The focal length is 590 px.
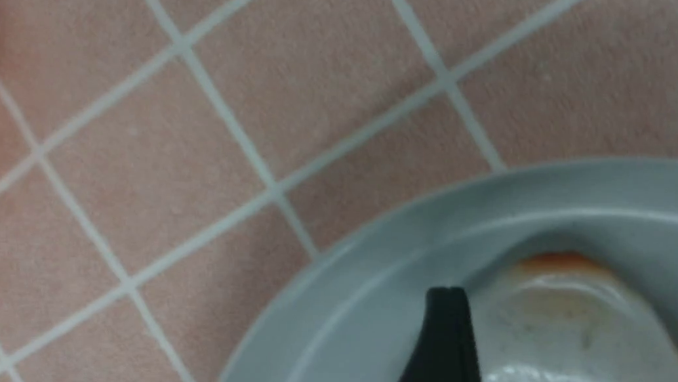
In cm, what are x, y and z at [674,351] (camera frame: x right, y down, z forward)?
(6.7, 3.2, 11.6)

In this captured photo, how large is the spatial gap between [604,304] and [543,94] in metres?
0.045

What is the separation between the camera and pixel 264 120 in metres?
0.141

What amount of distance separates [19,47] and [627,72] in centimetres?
14.3

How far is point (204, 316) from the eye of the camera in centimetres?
15.4

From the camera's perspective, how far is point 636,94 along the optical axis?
0.118 meters

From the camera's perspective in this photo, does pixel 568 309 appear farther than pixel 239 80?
No

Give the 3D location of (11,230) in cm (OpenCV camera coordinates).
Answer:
(-8.7, 1.1, 16.5)

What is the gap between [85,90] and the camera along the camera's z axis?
152 mm

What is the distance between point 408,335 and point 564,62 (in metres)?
0.069

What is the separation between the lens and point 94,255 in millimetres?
160

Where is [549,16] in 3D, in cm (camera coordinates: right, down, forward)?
(4.3, -3.6, 12.0)

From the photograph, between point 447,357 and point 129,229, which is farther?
point 129,229

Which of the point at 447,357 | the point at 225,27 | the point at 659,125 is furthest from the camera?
the point at 225,27

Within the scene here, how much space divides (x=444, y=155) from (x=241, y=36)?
0.177 ft

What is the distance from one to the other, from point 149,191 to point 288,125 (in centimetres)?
4.1

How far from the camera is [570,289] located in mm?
121

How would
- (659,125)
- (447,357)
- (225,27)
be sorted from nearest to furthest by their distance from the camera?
(447,357) → (659,125) → (225,27)

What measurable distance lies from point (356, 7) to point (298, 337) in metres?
0.078

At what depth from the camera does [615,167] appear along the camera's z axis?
0.120 m

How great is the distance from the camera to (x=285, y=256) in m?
0.145

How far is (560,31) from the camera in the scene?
0.395 feet

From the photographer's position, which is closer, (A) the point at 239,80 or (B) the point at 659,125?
(B) the point at 659,125
